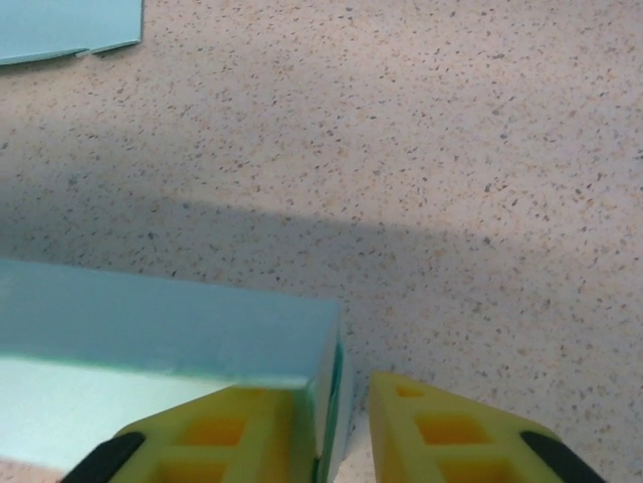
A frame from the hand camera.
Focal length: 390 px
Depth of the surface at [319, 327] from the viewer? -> 10.6cm
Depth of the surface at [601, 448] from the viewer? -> 17.1cm
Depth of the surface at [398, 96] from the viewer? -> 24.8cm
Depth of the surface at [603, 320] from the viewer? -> 18.9cm
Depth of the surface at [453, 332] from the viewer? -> 19.4cm
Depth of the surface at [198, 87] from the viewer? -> 26.7cm
